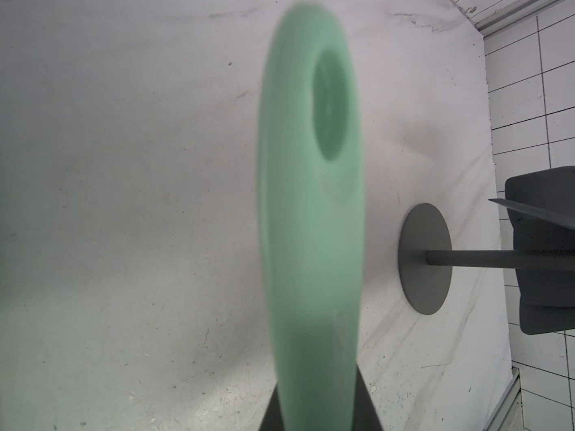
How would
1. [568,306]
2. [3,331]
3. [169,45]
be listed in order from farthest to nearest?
1. [568,306]
2. [169,45]
3. [3,331]

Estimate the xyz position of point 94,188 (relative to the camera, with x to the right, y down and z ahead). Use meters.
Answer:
(-0.099, -0.013, 0.155)

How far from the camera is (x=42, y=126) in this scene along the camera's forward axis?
14.5cm

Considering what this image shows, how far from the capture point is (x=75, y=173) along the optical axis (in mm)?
151

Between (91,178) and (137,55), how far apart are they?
7.2 centimetres

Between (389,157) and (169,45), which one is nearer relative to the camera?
(169,45)

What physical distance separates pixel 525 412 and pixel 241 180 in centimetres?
76.7

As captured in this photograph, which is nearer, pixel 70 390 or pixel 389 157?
pixel 70 390

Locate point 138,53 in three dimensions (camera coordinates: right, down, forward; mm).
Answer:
(-84, -88, 169)

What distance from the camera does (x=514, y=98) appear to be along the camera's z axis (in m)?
0.537

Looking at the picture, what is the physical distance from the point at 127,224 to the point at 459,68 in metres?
0.547

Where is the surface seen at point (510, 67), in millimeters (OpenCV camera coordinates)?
(485, -302, 539)

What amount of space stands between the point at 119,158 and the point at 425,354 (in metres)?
0.382

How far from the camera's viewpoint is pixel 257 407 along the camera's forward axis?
20.2cm

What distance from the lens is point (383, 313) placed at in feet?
0.966

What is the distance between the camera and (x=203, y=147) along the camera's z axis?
0.617 ft

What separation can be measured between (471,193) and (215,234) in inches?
18.34

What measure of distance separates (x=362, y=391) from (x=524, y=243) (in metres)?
0.311

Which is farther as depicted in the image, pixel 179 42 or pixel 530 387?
pixel 530 387

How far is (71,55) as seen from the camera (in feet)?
0.500

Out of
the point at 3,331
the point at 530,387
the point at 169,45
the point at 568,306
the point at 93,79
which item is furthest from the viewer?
the point at 530,387

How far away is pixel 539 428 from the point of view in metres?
0.513

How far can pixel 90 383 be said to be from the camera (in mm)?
151
